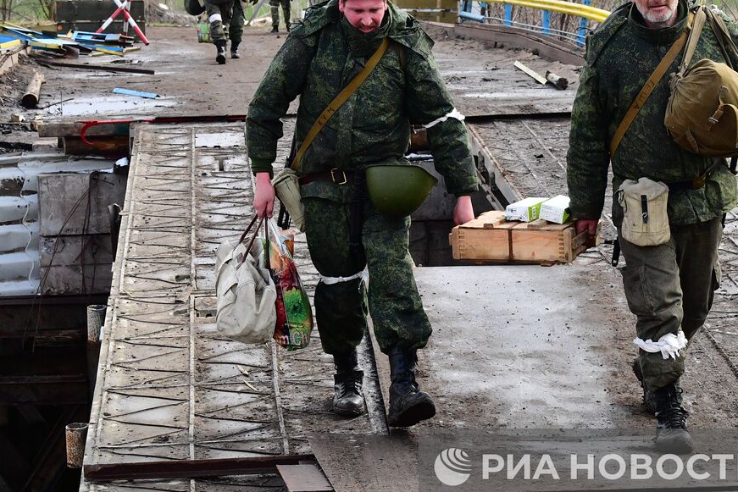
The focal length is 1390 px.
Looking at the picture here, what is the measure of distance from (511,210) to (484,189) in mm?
3642

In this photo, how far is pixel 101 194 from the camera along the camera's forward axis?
10660 mm

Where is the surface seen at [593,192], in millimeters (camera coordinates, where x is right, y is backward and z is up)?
(926, -5698, 220)

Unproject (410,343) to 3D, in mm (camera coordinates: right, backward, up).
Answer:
(168, -5619, -394)

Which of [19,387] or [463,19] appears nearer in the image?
[19,387]

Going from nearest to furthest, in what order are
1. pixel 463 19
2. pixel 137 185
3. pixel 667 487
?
pixel 667 487 → pixel 137 185 → pixel 463 19

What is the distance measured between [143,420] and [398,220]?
4.49 feet

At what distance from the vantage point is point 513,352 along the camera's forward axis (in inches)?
263

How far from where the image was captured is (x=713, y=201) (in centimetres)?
543

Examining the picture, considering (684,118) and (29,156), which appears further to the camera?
(29,156)

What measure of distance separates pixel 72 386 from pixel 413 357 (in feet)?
19.2

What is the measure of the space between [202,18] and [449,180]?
12.0m

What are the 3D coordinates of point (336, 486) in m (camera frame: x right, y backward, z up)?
(-0.12, -5.02, -0.86)

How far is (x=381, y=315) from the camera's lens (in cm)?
562

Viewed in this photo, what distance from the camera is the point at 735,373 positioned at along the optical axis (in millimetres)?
6323

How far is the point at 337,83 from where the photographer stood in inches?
222

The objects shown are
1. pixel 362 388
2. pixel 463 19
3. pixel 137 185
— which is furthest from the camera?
pixel 463 19

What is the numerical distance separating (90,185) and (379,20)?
5.56 meters

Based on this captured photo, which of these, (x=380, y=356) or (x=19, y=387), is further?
(x=19, y=387)

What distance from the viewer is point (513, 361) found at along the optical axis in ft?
21.6

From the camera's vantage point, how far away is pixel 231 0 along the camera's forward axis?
55.8ft

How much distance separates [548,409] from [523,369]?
20.0 inches

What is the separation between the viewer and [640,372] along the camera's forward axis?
18.8ft
